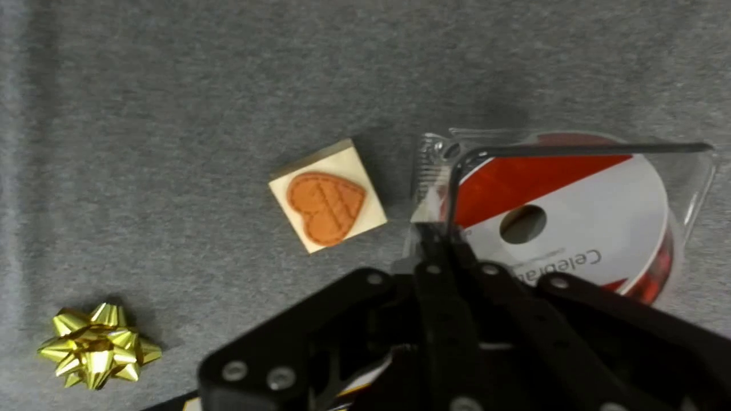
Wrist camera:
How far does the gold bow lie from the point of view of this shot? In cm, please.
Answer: about 26.8 cm
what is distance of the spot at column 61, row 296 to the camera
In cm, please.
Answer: about 27.3 cm
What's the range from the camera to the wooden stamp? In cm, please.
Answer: about 23.0 cm
